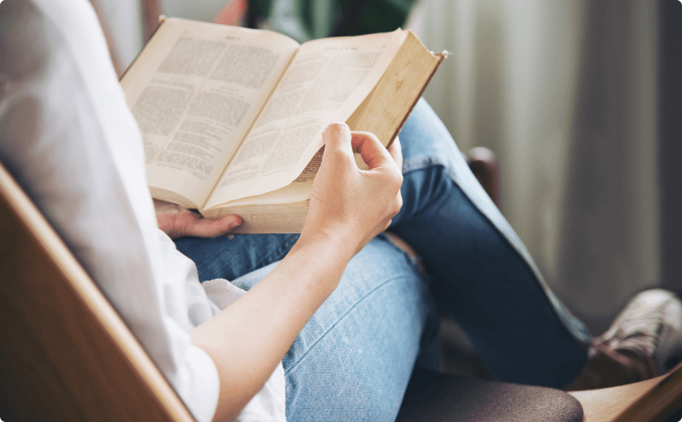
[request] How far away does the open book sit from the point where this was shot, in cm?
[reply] 49.9 cm
